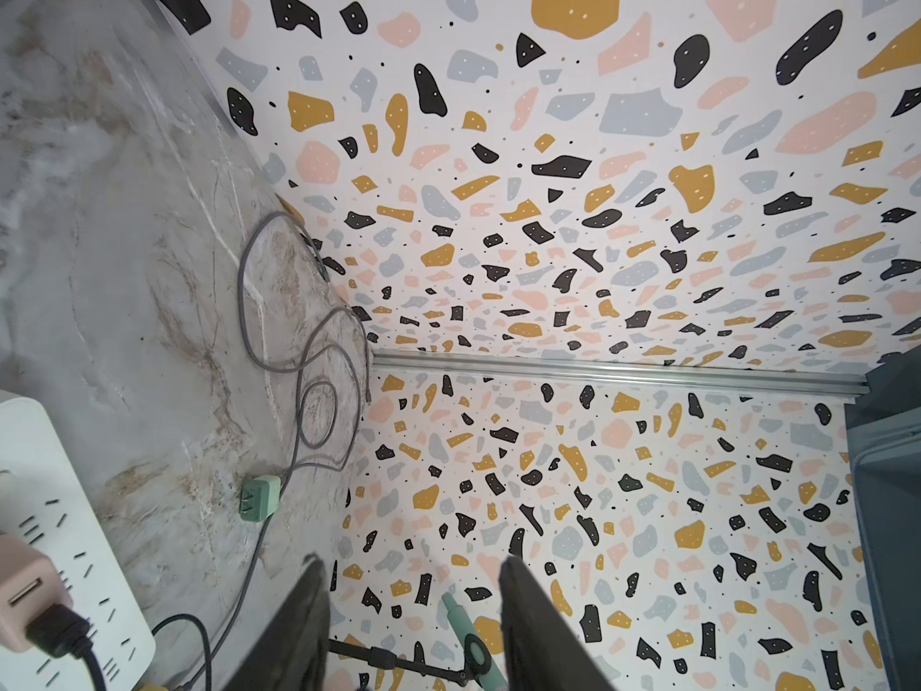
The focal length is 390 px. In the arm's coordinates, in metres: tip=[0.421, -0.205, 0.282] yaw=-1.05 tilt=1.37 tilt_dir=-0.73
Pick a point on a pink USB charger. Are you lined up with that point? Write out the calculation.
Pink USB charger: pixel (2, 586)
Spot straight below the gripper: left of the image
Gap right in the image: about 0.030 m
Gap up in the image: about -0.055 m
Image right, in the arm's axes = (cos(yaw), sin(yaw)) = (cos(-1.05), sin(-1.05)) = (0.498, -0.867)
Image up, in the arm's axes = (-sin(yaw), cos(yaw)) = (0.867, 0.498)
Move = gap right * image right + gap up * image up = 0.030 * (0.498, -0.867) + (-0.055) * (0.867, 0.498) = (-0.033, -0.053) m
Goal = tip + move = (0.421, -0.205) + (-0.033, -0.053) = (0.388, -0.258) m
Length of the move = sqrt((-0.033)^2 + (-0.053)^2) = 0.062 m
Lined up (within 0.02 m)? 0.062 >= 0.02, so no
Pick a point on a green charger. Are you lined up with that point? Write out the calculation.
Green charger: pixel (260, 497)
Spot straight below the gripper: left of the image
Gap right in the image: about 0.282 m
Gap up in the image: about -0.148 m
Image right, in the arm's axes = (cos(yaw), sin(yaw)) = (cos(-1.05), sin(-1.05)) = (0.498, -0.867)
Image up, in the arm's axes = (-sin(yaw), cos(yaw)) = (0.867, 0.498)
Move = gap right * image right + gap up * image up = 0.282 * (0.498, -0.867) + (-0.148) * (0.867, 0.498) = (0.012, -0.318) m
Goal = tip + move = (0.421, -0.205) + (0.012, -0.318) = (0.433, -0.523) m
Length of the move = sqrt(0.012^2 + (-0.318)^2) = 0.318 m
Lined up (within 0.02 m)? 0.318 >= 0.02, so no
